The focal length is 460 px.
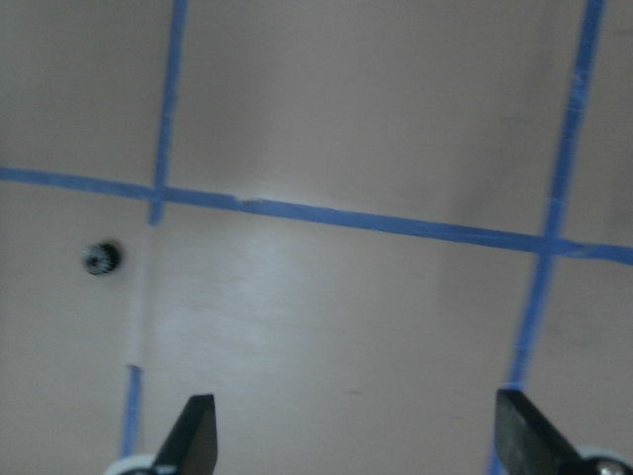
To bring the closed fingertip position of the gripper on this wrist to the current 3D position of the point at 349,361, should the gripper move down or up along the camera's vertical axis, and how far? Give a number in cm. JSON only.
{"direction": "down", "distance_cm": 2.2}

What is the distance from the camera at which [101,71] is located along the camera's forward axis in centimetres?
30.9

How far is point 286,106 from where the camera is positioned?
0.287m

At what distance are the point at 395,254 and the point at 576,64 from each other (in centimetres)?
14.6

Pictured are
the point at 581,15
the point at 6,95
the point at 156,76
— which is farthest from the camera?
the point at 6,95

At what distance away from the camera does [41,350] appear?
338 mm

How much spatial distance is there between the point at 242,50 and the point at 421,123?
121 mm

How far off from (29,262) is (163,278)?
10.7 centimetres

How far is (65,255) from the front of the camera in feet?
1.071

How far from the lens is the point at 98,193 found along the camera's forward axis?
0.317 m

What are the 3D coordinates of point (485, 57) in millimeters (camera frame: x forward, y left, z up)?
(262, -95, 103)

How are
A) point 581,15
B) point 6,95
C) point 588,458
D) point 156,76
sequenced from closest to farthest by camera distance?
1. point 588,458
2. point 581,15
3. point 156,76
4. point 6,95

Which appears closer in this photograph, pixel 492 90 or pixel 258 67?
pixel 492 90

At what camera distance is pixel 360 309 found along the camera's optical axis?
0.290m

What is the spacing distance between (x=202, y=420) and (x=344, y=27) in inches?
9.24

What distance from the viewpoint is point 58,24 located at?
312 millimetres

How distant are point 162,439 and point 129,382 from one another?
1.85 inches

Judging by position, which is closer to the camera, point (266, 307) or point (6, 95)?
point (266, 307)

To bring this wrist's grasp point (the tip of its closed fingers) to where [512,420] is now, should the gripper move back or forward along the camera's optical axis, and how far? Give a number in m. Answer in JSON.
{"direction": "back", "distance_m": 0.028}

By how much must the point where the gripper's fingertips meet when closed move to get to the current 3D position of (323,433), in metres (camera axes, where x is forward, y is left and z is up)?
(0.142, 0.008, -0.071)

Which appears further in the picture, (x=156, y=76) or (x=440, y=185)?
(x=156, y=76)

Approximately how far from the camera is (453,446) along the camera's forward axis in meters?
0.287

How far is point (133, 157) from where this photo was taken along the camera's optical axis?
31.0cm

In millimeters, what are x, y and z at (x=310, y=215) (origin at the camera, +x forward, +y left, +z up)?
(290, 5, 14)

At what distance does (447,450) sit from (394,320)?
0.089m

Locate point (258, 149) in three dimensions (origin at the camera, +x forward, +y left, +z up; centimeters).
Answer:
(29.3, 3.8, 5.6)

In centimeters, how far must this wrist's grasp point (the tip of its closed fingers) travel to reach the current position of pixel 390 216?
14.4
